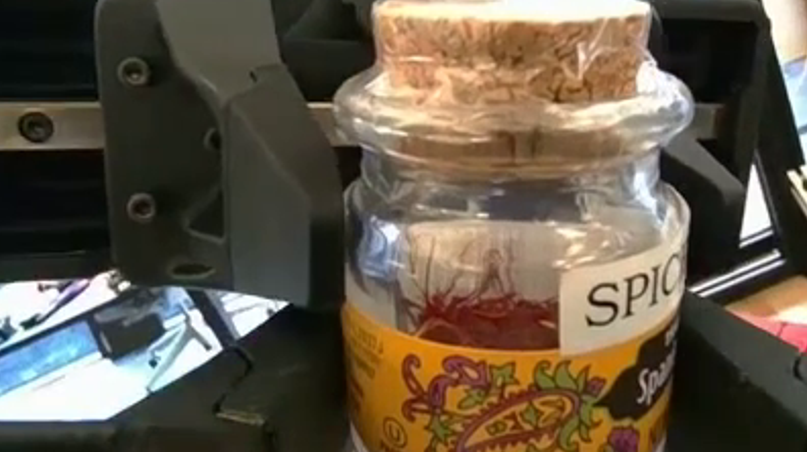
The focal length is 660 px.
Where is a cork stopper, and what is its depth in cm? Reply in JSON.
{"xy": [498, 47], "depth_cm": 6.2}
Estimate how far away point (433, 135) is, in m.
0.06
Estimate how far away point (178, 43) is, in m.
0.11
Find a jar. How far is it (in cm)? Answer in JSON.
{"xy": [512, 113], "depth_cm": 6.3}
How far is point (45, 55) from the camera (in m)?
0.13
